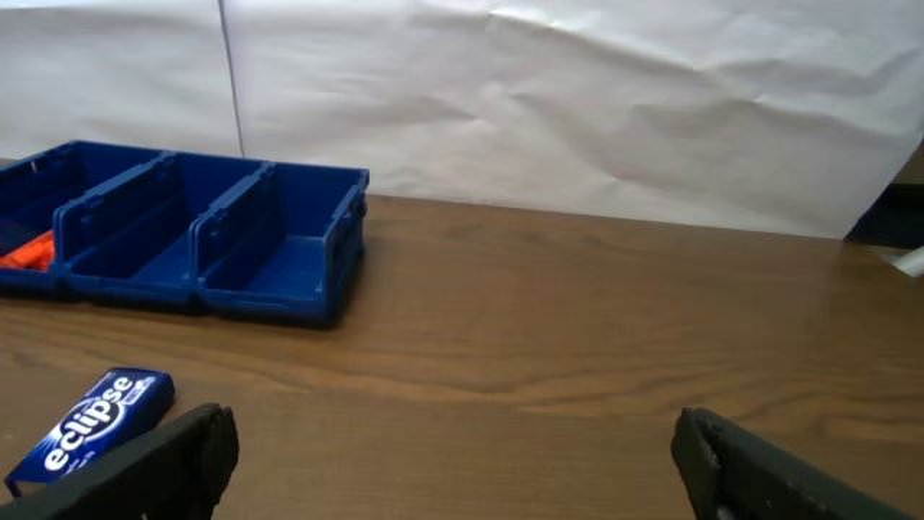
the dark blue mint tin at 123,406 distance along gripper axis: 4.6 in.
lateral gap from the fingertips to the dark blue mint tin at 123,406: Left: 7.5 in.
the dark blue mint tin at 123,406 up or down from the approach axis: Down.
